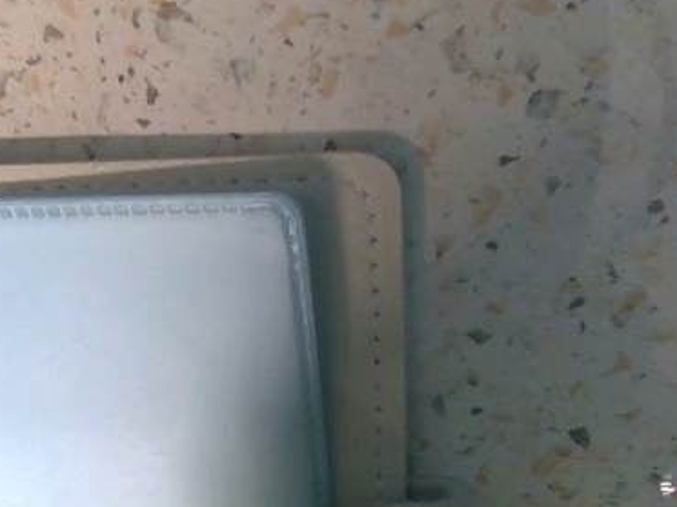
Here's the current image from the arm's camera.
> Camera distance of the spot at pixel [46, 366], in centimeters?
Looks like 9.0cm.
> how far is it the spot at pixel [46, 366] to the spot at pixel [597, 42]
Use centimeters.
About 7.5cm.
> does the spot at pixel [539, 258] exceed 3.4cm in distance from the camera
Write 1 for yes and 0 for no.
1
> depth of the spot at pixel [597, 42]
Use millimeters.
77mm or so.
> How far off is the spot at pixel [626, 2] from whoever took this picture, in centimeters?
Depth: 7.6cm.
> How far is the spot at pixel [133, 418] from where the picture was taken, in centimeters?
The spot at pixel [133, 418] sits about 8.9cm away.
